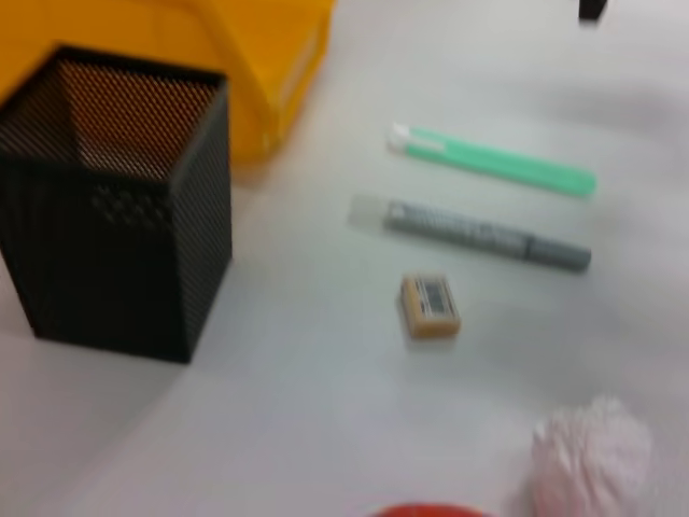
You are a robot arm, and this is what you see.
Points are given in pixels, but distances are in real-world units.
straight-line distance point [110, 349] to point [350, 196] ... 16 cm
pen holder (x, y) ... [118, 205]
